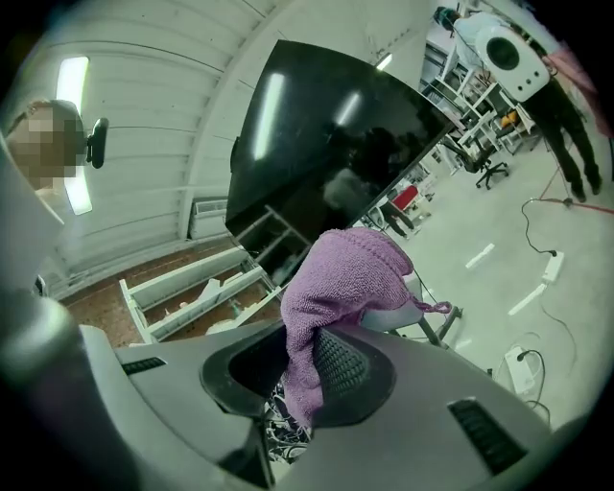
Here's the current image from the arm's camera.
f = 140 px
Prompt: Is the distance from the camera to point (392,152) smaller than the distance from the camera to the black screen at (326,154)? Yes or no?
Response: Yes.

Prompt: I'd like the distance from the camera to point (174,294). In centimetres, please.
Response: Roughly 153.4 centimetres.

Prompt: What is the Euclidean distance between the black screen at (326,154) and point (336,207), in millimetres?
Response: Roughly 193 millimetres.

